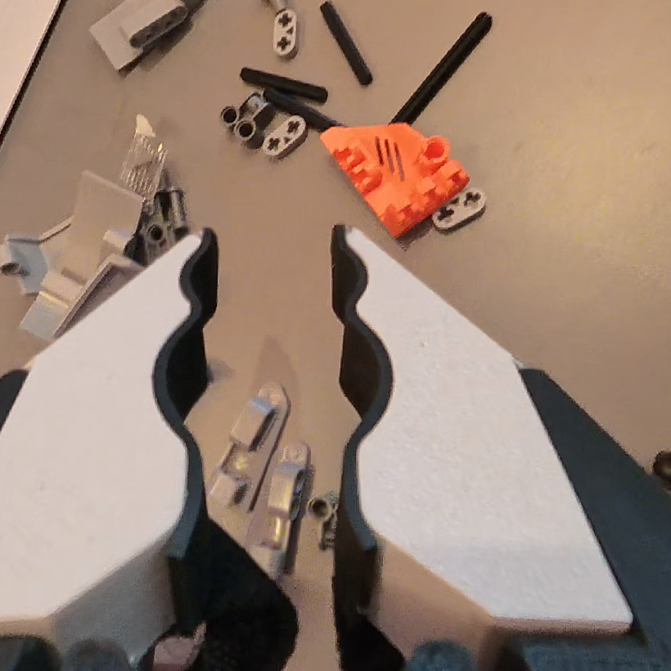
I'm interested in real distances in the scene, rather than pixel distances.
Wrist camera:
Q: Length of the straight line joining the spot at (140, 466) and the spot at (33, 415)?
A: 0.7 in
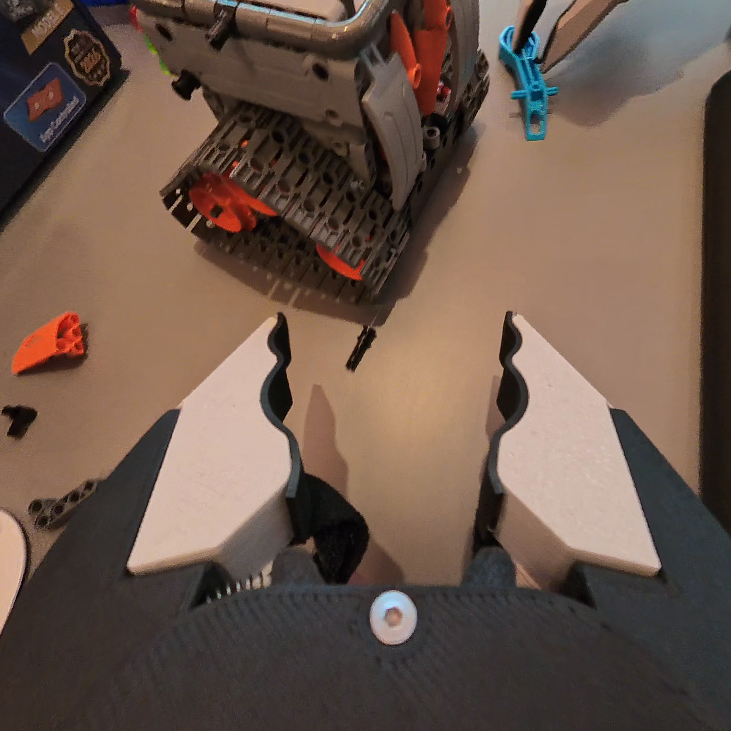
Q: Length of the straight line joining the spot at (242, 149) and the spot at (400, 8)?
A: 3.0 in
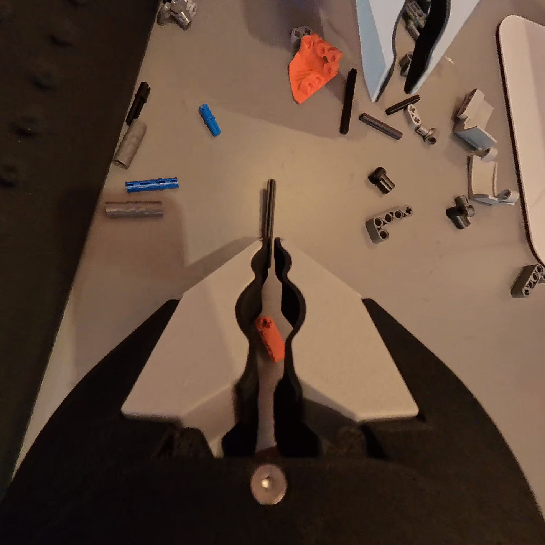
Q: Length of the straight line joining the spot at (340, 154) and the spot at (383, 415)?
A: 6.5 in
